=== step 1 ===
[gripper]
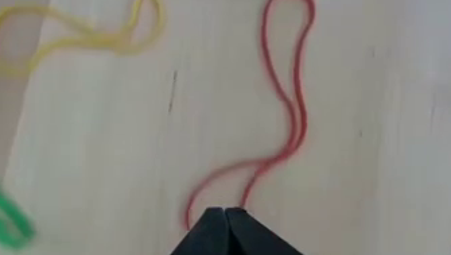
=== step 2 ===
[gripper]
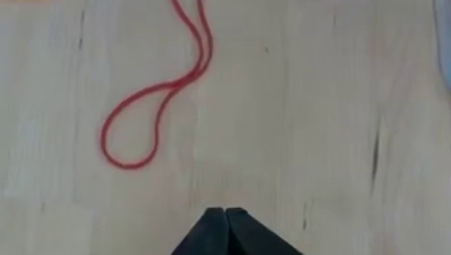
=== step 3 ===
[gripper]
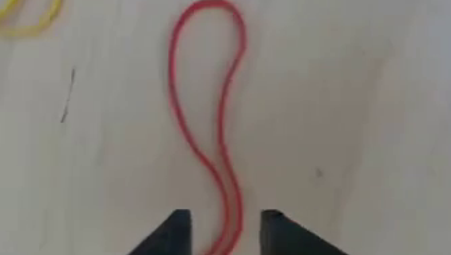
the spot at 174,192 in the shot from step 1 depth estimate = 21.7 cm
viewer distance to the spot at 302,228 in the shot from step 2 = 22.4 cm
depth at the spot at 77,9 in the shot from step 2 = 23.6 cm
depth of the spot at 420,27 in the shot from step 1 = 26.0 cm
